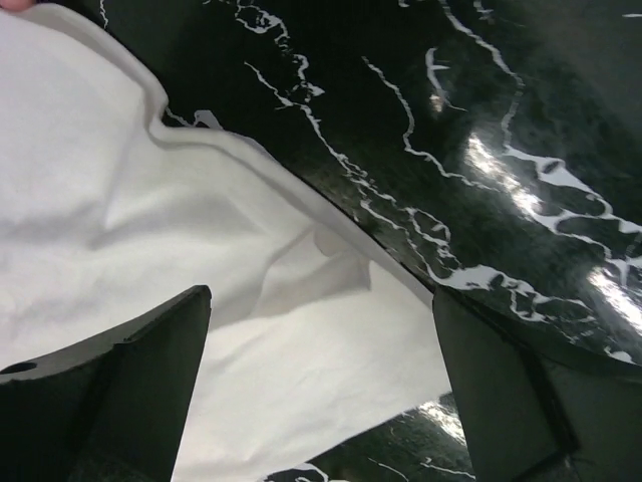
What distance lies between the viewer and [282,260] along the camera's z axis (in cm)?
20.9

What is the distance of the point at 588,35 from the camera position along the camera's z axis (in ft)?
0.46

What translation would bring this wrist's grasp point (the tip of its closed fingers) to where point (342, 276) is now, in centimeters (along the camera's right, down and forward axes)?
(1.1, -0.3, 6.0)

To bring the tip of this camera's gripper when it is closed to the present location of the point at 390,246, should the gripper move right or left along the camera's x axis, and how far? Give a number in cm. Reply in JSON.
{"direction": "right", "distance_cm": 3.5}

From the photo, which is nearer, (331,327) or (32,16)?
(32,16)

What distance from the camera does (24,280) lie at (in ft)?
0.80

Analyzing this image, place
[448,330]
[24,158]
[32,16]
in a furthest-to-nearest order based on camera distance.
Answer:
[24,158] → [32,16] → [448,330]

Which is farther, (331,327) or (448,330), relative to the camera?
(331,327)

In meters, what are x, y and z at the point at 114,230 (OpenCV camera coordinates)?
(-0.116, -0.008, 0.215)

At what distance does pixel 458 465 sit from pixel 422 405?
7.2 centimetres

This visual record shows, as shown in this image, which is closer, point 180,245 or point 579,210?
point 579,210

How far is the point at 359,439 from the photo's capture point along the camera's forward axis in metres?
0.28

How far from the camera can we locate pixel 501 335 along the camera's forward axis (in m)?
0.10

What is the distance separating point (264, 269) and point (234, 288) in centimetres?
2.4

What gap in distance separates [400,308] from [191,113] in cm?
14.3

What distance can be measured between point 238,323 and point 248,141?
112mm

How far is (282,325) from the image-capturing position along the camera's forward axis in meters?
0.23

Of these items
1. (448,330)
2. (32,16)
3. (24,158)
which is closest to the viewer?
(448,330)

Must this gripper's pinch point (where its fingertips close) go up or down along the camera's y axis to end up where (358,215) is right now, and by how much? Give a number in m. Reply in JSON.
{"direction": "up", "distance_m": 0.034}

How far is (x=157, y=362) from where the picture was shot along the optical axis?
10.4 centimetres

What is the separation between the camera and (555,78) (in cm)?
14.8

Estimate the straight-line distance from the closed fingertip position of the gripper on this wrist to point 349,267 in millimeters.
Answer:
59

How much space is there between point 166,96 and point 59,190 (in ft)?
0.28

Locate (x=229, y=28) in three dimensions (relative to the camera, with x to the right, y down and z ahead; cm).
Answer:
(-3.8, -8.7, 15.6)

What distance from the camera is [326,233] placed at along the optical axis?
0.647 ft

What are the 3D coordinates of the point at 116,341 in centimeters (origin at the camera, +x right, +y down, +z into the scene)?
(-4.9, 2.3, 9.2)

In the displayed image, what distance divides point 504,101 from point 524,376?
0.12m
